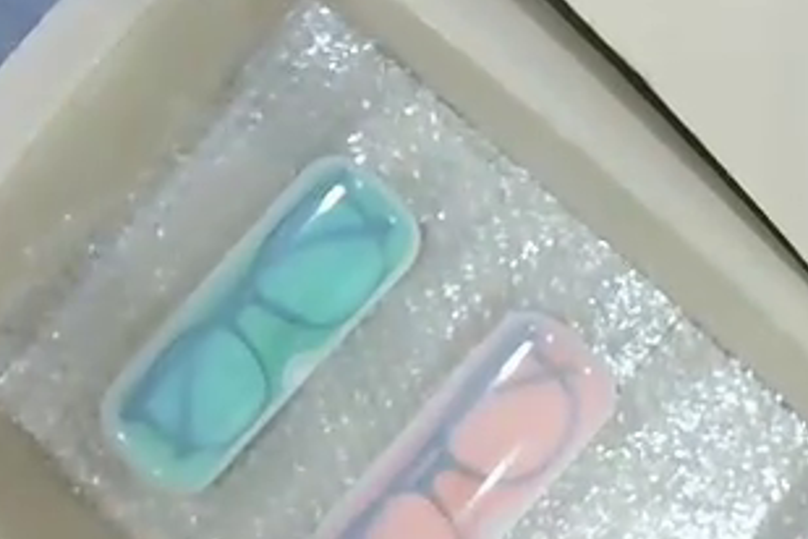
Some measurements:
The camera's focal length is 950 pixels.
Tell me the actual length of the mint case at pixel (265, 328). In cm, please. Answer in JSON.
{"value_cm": 17.4}
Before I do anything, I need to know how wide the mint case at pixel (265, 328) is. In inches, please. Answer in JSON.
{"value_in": 2.5}
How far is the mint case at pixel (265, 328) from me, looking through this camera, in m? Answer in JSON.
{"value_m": 0.417}
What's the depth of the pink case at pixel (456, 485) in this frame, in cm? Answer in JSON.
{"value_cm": 41.4}
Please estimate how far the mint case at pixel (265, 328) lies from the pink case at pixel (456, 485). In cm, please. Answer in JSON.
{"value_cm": 11.0}
